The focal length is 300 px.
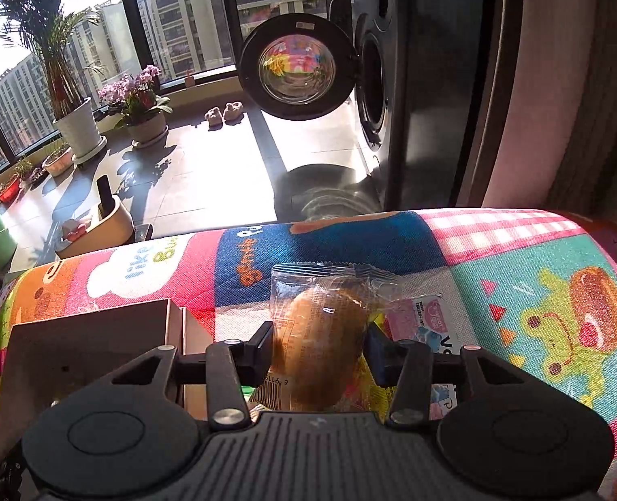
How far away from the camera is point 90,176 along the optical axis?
1.58 meters

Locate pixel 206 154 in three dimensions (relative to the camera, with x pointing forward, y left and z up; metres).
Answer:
(1.486, 0.541, 0.511)

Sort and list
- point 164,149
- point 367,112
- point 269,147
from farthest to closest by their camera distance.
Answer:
point 164,149 → point 269,147 → point 367,112

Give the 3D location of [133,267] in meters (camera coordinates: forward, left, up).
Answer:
(0.276, 0.182, -0.016)

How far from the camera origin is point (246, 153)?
1.43m

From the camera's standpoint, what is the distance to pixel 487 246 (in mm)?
242

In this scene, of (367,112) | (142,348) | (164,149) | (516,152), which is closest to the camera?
(142,348)

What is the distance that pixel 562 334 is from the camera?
17.8 centimetres

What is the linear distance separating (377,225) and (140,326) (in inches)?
8.43

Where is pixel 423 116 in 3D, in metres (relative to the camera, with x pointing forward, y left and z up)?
(0.600, -0.257, 0.303)

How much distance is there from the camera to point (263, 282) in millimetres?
247

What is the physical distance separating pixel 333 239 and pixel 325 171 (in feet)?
3.50

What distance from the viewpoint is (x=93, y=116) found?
5.623ft

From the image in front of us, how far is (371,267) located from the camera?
0.793ft

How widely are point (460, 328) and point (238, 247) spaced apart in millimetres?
201

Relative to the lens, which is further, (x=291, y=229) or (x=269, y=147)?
(x=269, y=147)

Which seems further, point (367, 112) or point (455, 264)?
point (367, 112)

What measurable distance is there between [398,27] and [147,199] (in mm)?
1287

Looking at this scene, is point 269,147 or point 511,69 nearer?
point 511,69

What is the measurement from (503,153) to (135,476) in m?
0.49

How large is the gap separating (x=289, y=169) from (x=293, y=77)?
0.43m

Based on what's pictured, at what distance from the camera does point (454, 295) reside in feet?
0.72

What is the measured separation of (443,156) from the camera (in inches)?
21.15
